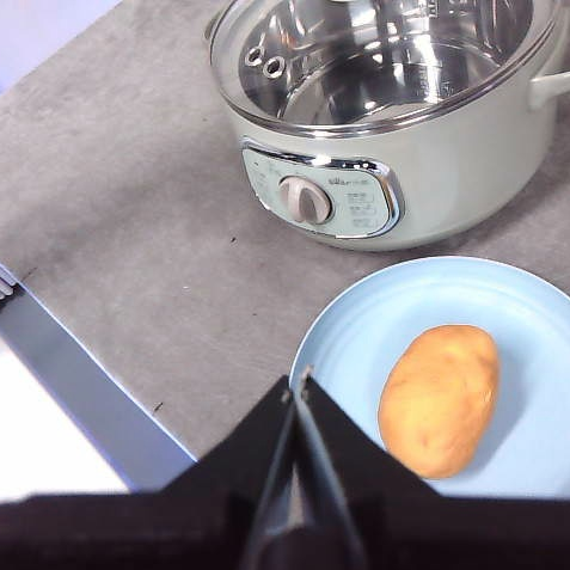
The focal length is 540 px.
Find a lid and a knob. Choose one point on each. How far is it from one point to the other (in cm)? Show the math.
Lid: at (325, 68), depth ~ 46.1 cm
Knob: at (306, 202), depth ~ 36.2 cm
Gap across the image ~ 13.0 cm
Depth gap = 46.1 - 36.2 = 9.9 cm
Total distance = sqrt(gap across the image**2 + depth gap**2) = sqrt(13.0**2 + 9.9**2) = 16.3 cm
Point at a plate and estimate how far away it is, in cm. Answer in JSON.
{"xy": [556, 439], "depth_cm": 31.9}
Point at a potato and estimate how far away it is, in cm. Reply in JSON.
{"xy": [439, 393], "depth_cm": 29.2}
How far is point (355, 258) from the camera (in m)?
0.433
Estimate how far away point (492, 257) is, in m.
0.400
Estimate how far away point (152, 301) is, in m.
0.465
